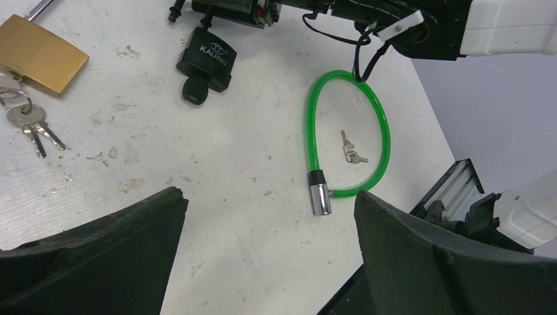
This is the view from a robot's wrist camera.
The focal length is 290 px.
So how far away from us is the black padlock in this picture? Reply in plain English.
From where the picture was taken, the black padlock is about 30.0 cm away.

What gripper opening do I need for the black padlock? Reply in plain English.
In reality, the black padlock is 5.6 cm wide.

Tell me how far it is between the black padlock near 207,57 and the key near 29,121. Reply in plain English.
The estimated distance from the key near 29,121 to the black padlock near 207,57 is 16.5 cm.

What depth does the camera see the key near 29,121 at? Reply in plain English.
The key near 29,121 is at a depth of 22.2 cm.

